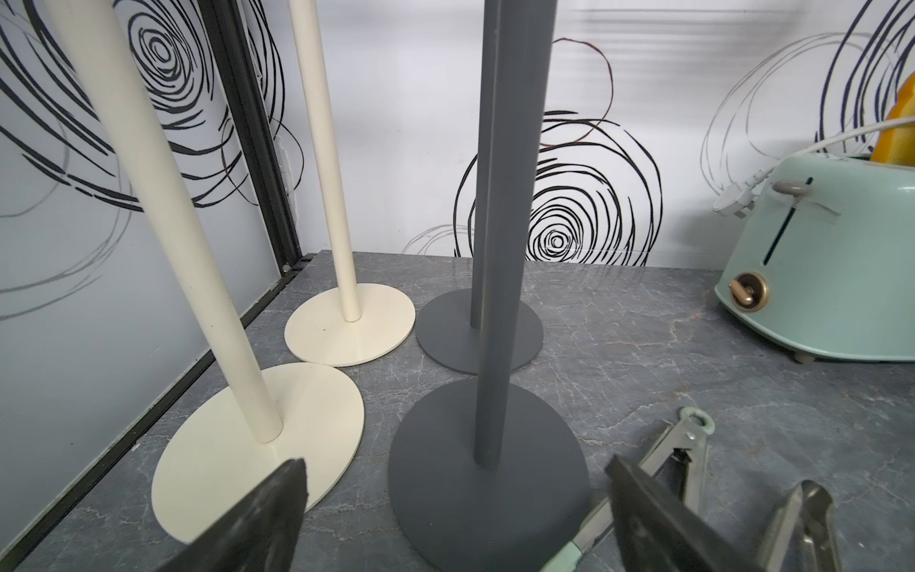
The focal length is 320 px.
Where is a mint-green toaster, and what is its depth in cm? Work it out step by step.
Location: (818, 279)
Edges: (814, 154), (814, 356)
Size in pixels = 356 - 154 = 202 px
Real size: about 17.2 cm
Distance = focal length * real size / size in pixels = 320 * 17.2 / 202 = 27.2 cm
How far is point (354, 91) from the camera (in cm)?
43.4
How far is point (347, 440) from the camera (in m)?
0.240
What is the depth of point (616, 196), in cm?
47.4
